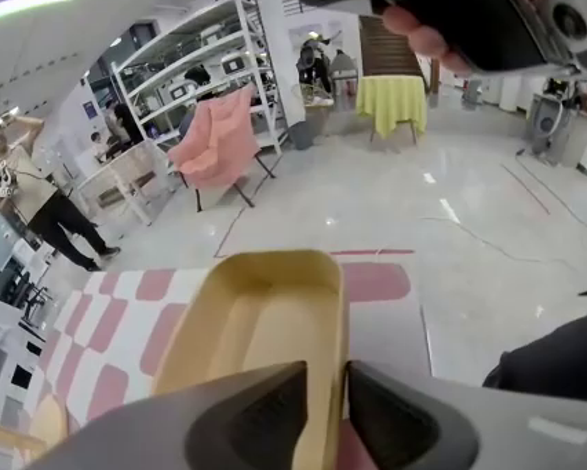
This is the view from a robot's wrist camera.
the spot at pixel (352,232) further from lens than the spot at pixel (161,139)
a. Yes b. No
b

Can you see whether the spot at pixel (500,185) or the spot at pixel (248,171) is farther from the camera?
a. the spot at pixel (248,171) b. the spot at pixel (500,185)
a

Estimate the camera's range to the spot at pixel (299,160).
a. 3.66 m b. 6.03 m c. 2.22 m d. 9.94 m
c

How distant is the spot at pixel (352,232) from the spot at pixel (500,185)?
a. 0.74 m b. 1.33 m
b

What's the distance to the spot at pixel (296,171) from the camera position?
a. 2.00 m b. 1.18 m
a

Along the viewing direction, how far away is the spot at pixel (330,160)?
a. 2.04 m b. 3.76 m
a

Estimate how far the spot at pixel (299,160) lies from the spot at pixel (161,139) in the physical scene.
a. 2.03 m b. 3.42 m
a

